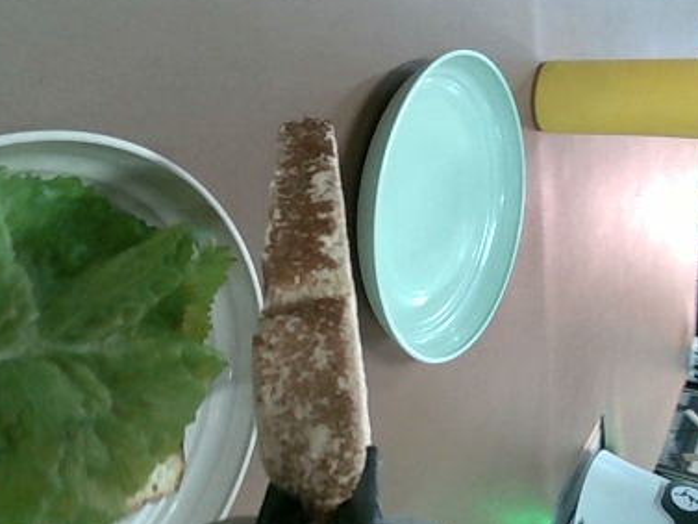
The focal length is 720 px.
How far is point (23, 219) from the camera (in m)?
0.230
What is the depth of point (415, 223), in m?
0.471
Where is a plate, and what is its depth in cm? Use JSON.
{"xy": [439, 210], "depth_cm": 49.5}
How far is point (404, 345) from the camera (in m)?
0.431
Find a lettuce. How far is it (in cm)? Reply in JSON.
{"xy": [24, 365], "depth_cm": 21.9}
